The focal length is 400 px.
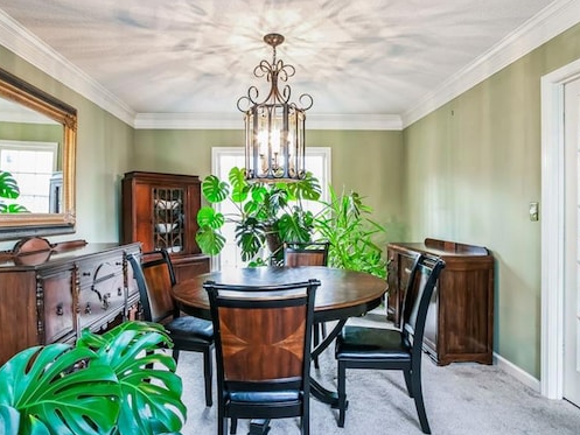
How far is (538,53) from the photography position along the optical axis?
2.52 metres

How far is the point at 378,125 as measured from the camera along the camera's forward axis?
5.10 meters

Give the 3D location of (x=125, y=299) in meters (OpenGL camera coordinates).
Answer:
(-1.30, -0.64, -3.23)

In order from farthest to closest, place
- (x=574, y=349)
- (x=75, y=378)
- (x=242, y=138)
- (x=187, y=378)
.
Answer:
1. (x=242, y=138)
2. (x=187, y=378)
3. (x=574, y=349)
4. (x=75, y=378)

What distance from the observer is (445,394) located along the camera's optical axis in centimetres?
257

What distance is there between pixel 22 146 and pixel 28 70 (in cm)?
55

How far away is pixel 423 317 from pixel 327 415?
824 mm

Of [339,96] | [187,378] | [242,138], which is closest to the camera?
[187,378]

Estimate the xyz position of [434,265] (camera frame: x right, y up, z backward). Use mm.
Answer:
(771, -253, -2097)

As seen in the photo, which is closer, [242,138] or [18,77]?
[18,77]

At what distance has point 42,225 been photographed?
295 centimetres

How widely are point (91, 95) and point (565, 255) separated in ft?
13.2

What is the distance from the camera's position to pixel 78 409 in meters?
0.86

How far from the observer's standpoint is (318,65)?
3.25 m

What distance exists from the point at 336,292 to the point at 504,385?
146 centimetres

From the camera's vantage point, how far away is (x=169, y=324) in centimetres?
266

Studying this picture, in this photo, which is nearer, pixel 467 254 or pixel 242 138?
pixel 467 254

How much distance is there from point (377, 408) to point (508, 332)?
1216 millimetres

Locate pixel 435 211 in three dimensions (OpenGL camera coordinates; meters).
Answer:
(1.56, 0.06, -4.19)

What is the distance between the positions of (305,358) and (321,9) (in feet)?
6.33

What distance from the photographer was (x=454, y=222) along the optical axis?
3728 mm

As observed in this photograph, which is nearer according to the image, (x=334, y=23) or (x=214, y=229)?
(x=334, y=23)

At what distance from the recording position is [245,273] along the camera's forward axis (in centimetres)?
287
